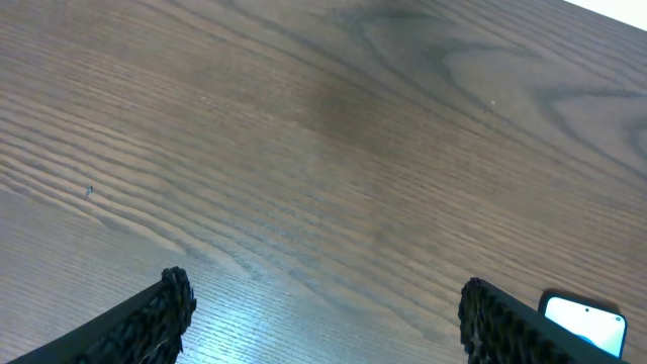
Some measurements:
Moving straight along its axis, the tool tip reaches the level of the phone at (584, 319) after 134 millimeters.
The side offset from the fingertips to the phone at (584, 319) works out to 228 millimeters right.
